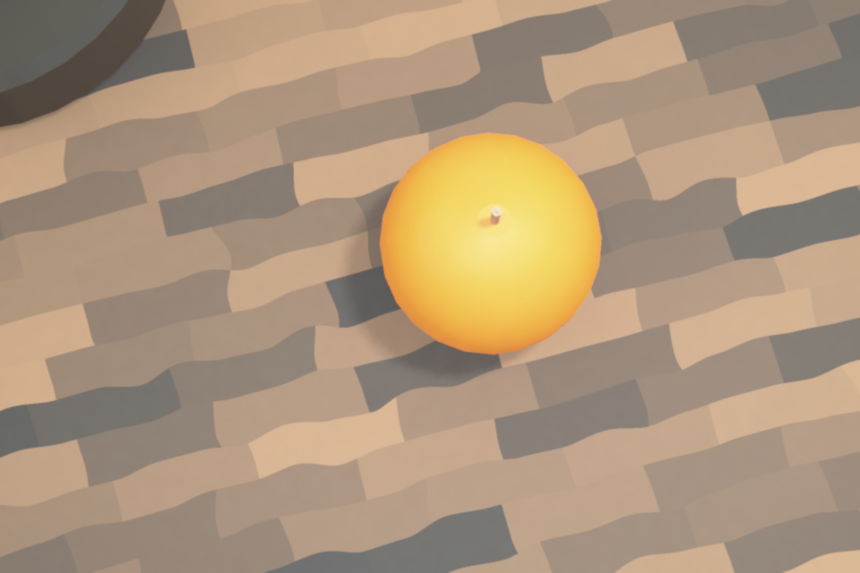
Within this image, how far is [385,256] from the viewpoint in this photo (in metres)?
0.37

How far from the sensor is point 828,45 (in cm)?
41.9

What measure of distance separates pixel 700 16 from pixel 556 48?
47mm

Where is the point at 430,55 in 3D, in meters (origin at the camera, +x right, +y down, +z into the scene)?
(0.000, -0.073, 0.418)

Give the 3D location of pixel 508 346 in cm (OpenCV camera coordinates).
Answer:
(2.2, 1.6, 36.7)

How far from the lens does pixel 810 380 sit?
1.311 feet

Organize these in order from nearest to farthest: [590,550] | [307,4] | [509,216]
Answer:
[509,216] < [590,550] < [307,4]

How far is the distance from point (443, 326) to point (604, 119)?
0.10 meters

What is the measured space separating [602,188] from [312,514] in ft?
0.43

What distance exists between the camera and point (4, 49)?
382mm

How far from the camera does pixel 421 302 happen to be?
36.0 cm

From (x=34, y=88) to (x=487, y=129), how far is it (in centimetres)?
13.6

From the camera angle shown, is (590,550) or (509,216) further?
(590,550)

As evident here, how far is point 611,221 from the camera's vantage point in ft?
1.34

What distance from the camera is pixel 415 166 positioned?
1.212 ft

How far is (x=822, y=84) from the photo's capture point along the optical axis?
1.366 ft

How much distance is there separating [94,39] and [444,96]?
10.7cm

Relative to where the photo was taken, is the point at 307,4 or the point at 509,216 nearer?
the point at 509,216

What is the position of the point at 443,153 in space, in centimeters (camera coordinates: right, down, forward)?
(0.4, -3.6, 36.3)

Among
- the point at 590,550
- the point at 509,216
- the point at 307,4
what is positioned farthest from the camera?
the point at 307,4

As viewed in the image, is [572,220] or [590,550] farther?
[590,550]

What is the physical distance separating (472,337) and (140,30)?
145 mm

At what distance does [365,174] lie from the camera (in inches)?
16.19
